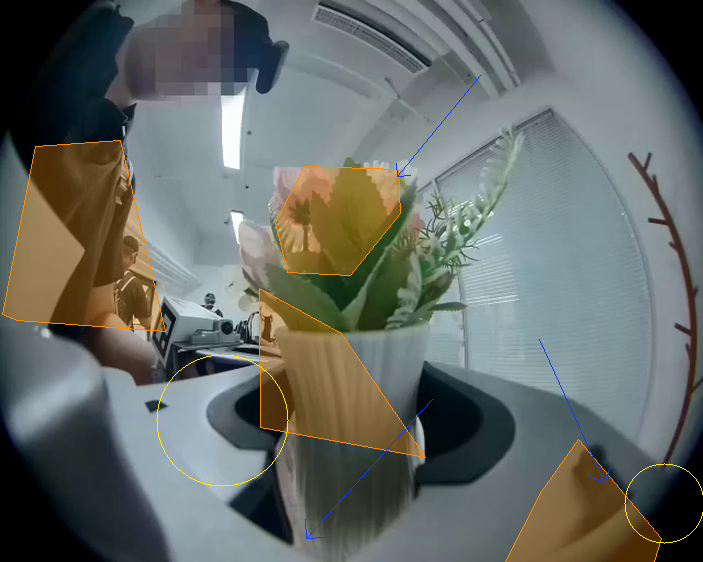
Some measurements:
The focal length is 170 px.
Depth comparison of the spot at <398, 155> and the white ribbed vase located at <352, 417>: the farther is the spot at <398, 155>.
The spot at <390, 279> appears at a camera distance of 81 millimeters.
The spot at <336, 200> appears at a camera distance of 76 millimeters.
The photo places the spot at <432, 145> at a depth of 1247 millimeters.
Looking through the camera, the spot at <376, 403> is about 69 millimeters away.
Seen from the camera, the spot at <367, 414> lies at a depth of 68 millimeters.
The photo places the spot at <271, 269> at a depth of 75 millimeters.
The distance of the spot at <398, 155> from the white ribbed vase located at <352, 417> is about 2291 millimeters.
